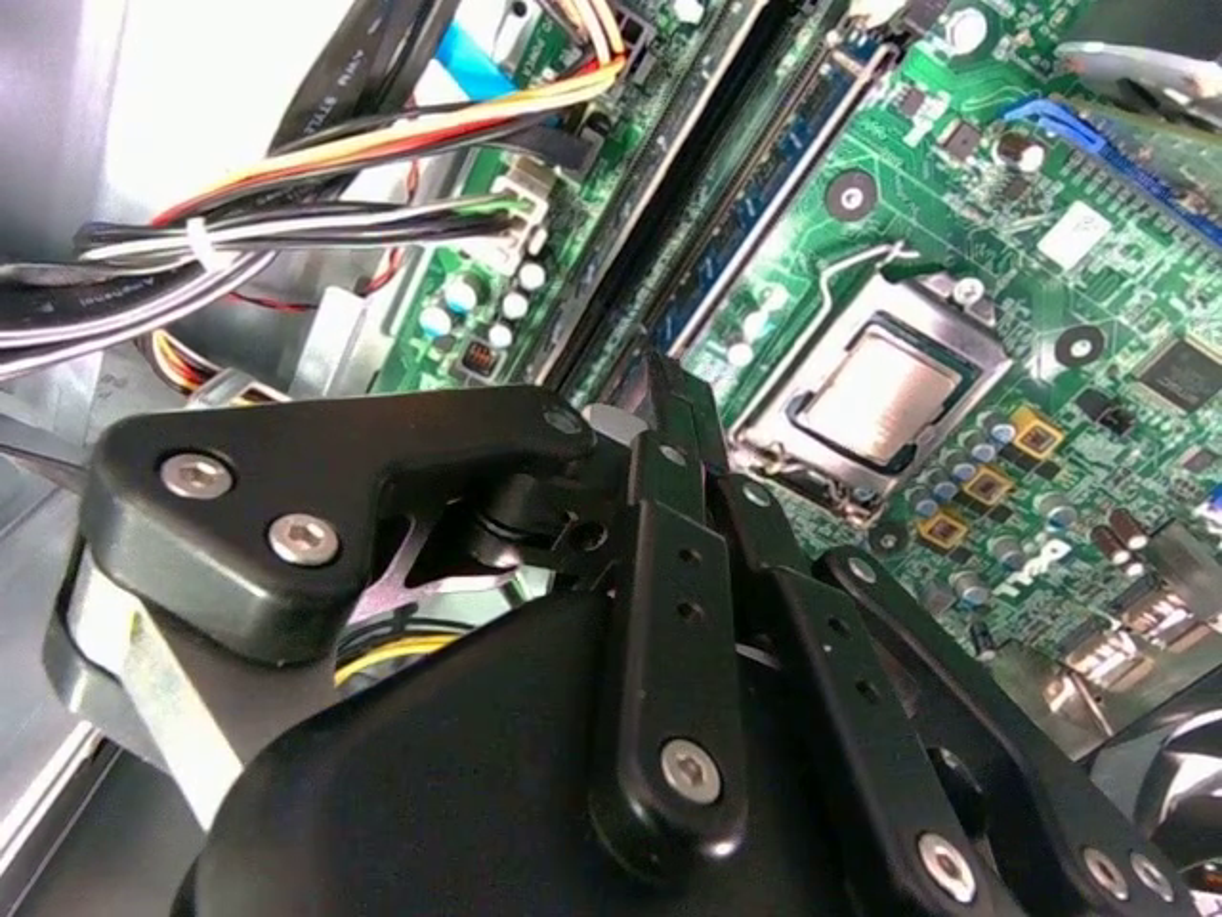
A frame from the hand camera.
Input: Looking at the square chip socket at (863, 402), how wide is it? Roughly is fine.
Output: 0.06 m
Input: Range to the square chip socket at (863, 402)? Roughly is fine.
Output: 0.20 m
